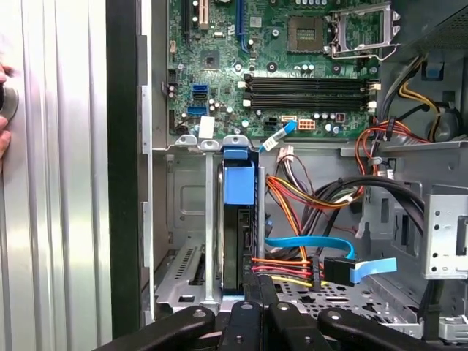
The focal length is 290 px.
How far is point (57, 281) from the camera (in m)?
0.368
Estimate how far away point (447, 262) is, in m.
0.203
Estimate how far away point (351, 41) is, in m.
0.333
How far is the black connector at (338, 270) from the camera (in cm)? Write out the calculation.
True size ≈ 1.5 cm
Edge pixels: (338, 284), (339, 258)
Size in the image = √((339 − 338)² + (284 − 258)²) = 26 px
Distance = focal length × true size / size in the image = 290 × 1.5 / 26 = 16.7 cm
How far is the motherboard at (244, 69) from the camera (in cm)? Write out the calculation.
True size ≈ 24.2 cm
Edge pixels: (168, 69), (378, 69)
Size in the image = 378 − 168 = 210 px
Distance = focal length × true size / size in the image = 290 × 24.2 / 210 = 33.4 cm
